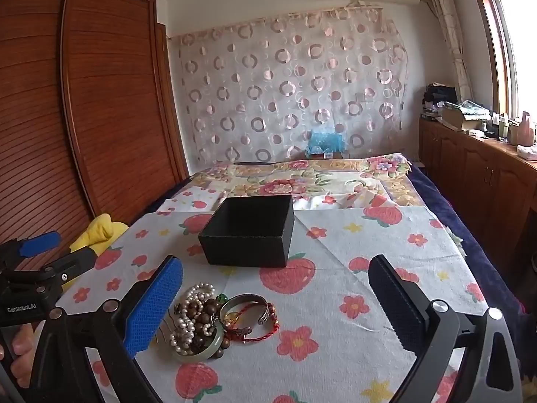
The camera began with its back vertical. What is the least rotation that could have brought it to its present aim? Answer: Approximately 27°
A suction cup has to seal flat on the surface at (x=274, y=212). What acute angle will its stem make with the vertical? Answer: Approximately 74°
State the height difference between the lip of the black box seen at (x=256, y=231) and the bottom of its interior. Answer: Approximately 5.5 centimeters
